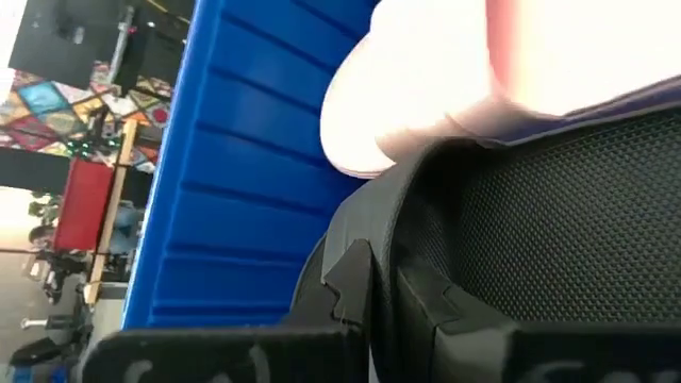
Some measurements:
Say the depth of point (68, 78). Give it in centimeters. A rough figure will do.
236 cm

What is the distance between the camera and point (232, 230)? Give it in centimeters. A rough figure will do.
19 cm

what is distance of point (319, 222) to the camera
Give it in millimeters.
223 mm

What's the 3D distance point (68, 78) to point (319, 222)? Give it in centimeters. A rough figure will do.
296 cm

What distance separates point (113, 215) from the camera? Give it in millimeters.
2245 mm

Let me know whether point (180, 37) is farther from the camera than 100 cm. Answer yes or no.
yes

